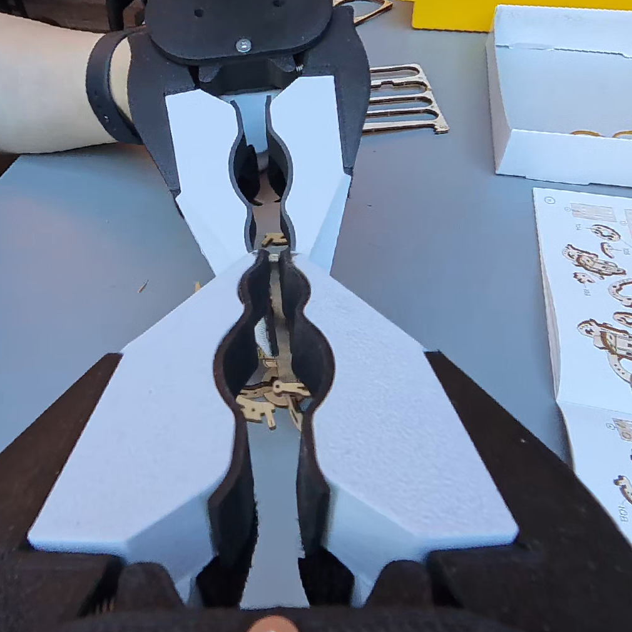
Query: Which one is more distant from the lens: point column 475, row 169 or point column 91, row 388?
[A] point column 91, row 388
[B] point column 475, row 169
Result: [B]
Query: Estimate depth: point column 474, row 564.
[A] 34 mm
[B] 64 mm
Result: [B]
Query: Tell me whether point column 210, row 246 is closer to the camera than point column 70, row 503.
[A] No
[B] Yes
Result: [A]
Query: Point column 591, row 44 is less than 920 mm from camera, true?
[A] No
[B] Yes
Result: [B]
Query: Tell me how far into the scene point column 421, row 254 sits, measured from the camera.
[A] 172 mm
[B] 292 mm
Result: [B]
